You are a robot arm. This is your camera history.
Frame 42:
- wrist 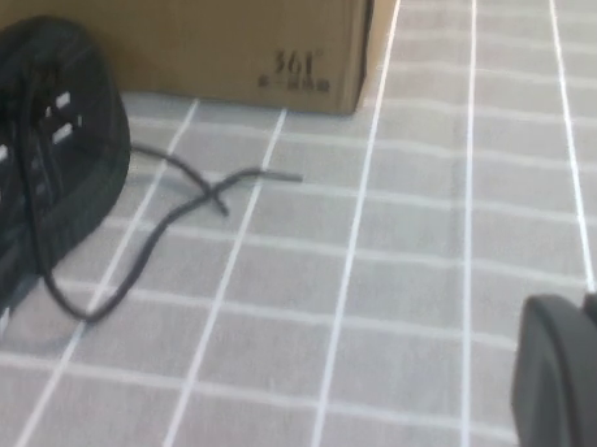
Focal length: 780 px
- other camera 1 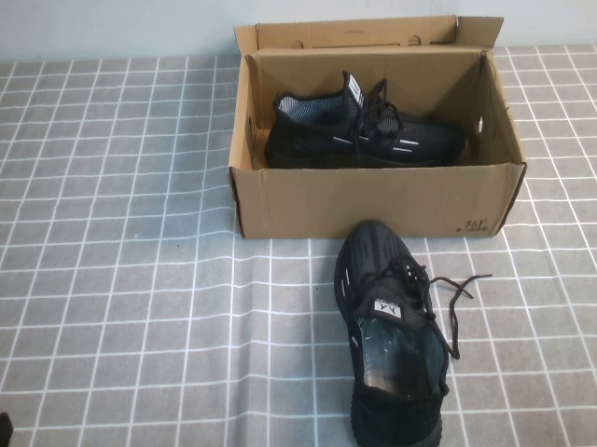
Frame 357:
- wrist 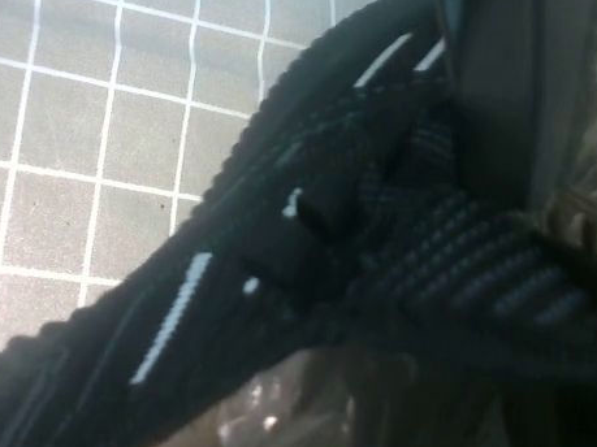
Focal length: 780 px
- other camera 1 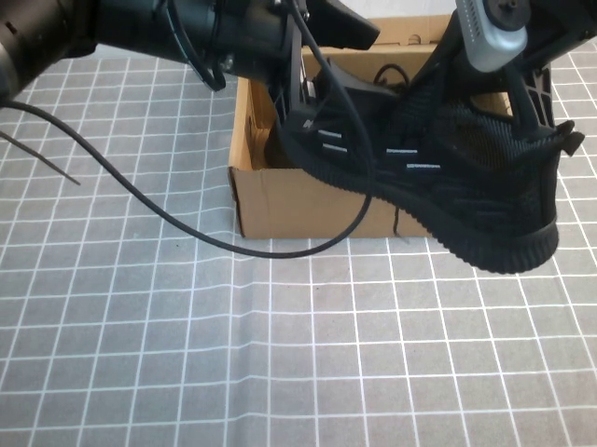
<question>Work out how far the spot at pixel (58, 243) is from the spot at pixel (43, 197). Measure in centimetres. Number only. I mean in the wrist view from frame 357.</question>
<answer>2.3</answer>
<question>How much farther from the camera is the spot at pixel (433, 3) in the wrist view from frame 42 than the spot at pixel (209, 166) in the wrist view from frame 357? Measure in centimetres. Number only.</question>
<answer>10.4</answer>
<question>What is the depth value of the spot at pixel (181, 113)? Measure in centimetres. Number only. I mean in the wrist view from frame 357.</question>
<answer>39.7</answer>
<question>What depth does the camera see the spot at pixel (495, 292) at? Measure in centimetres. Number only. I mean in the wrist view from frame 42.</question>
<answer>31.4</answer>
